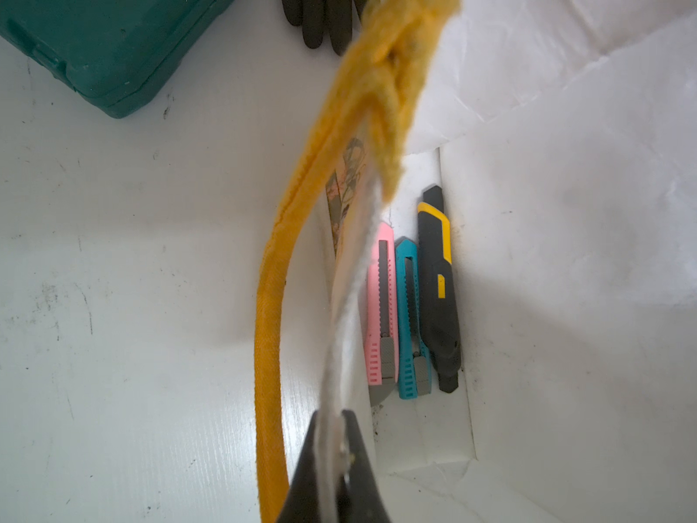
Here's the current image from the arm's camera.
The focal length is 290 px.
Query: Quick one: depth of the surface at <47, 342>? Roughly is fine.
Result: 8 inches
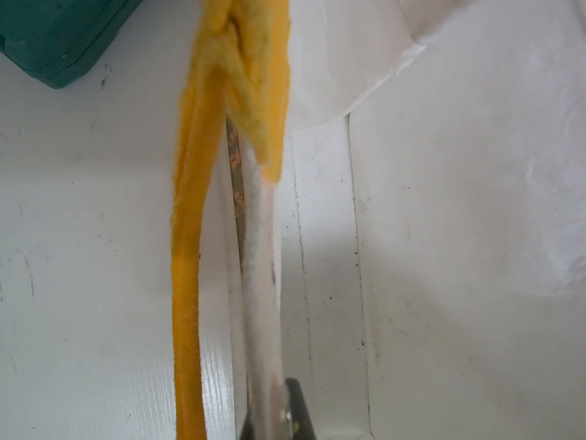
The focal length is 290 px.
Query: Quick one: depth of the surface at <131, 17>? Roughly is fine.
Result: 10 inches
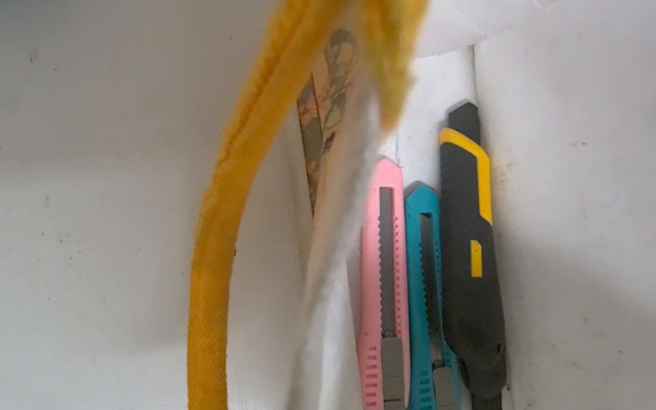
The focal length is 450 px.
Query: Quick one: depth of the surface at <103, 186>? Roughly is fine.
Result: 9 inches
